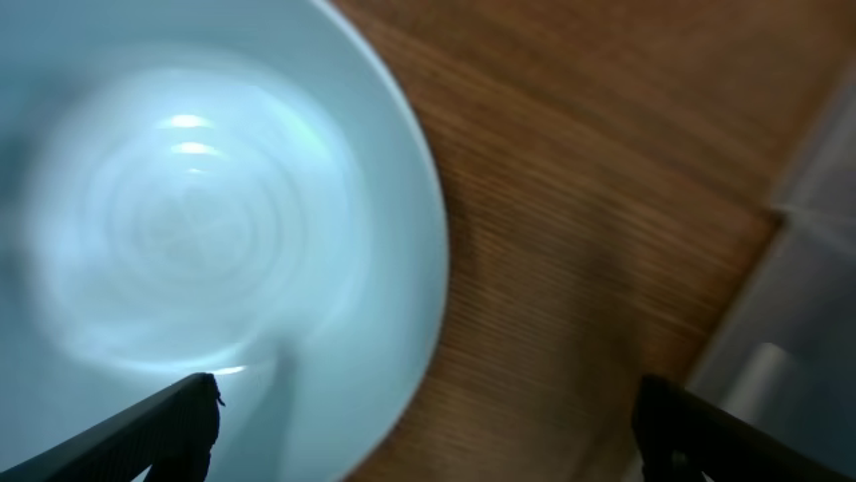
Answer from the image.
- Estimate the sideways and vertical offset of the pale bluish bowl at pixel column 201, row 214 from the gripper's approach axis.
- 6.1 centimeters to the left, 2.7 centimeters up
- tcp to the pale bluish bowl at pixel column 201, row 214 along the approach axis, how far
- Roughly 3.8 centimeters
